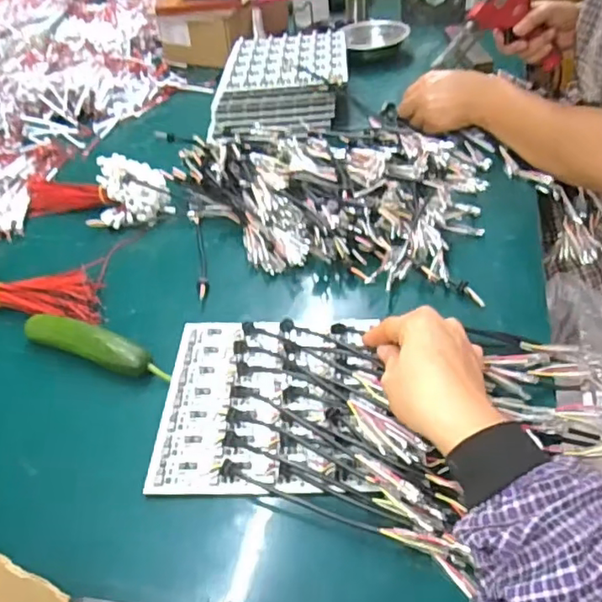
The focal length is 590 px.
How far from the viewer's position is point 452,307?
1.817ft

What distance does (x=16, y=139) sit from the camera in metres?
0.883

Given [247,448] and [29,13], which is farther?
[29,13]

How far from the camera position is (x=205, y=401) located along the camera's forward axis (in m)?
0.487

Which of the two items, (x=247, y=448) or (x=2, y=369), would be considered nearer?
(x=247, y=448)

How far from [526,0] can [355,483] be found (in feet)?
2.454

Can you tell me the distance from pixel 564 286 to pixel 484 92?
0.254 metres

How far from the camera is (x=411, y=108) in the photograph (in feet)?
2.592

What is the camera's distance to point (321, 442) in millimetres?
435

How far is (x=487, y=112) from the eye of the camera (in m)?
0.727

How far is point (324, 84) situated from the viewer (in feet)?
2.598

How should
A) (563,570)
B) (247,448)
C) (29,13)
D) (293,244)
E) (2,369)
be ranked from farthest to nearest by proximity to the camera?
1. (29,13)
2. (293,244)
3. (2,369)
4. (247,448)
5. (563,570)

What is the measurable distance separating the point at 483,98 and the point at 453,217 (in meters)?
0.188

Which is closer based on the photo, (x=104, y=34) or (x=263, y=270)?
(x=263, y=270)

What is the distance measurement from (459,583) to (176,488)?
7.96 inches

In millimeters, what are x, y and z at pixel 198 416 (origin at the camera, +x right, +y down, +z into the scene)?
(-82, 92, 474)

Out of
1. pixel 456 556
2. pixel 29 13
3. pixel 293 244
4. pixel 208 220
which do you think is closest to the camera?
pixel 456 556

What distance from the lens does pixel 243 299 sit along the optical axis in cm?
59.3

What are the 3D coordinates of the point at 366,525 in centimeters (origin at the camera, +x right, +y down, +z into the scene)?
(4.4, 15.2, 40.1)

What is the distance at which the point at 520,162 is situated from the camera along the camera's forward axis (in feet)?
2.324

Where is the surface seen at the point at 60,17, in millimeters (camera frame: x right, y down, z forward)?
(-475, -559, 1169)

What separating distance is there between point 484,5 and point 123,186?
1.819ft

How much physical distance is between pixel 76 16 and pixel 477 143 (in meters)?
0.885
